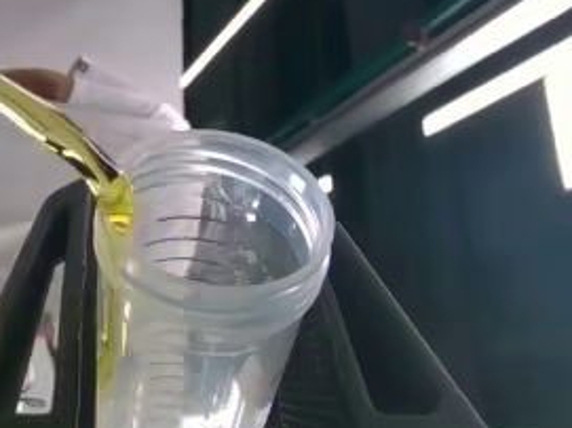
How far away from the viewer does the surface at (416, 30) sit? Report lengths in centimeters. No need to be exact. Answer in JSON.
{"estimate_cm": 358}
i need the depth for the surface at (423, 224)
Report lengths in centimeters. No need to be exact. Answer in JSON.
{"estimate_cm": 412}
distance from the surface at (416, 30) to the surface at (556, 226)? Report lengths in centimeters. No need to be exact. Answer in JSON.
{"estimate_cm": 113}
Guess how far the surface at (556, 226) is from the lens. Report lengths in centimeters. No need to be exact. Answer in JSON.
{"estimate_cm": 352}
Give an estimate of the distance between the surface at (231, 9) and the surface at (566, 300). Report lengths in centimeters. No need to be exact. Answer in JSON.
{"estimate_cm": 288}
